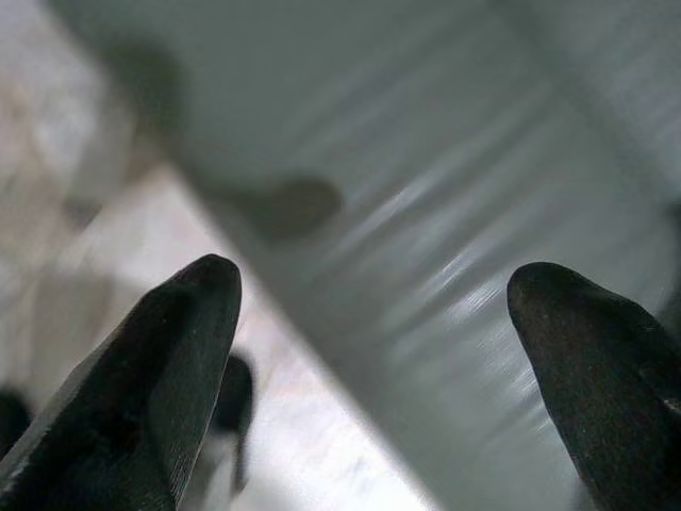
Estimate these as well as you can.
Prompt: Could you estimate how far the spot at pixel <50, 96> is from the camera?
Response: 65.8 centimeters

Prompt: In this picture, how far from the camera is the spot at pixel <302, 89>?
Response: 23.1 centimeters

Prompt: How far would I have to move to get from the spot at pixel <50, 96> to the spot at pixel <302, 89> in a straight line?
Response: 61.4 centimeters

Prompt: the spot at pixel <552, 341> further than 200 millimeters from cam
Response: no

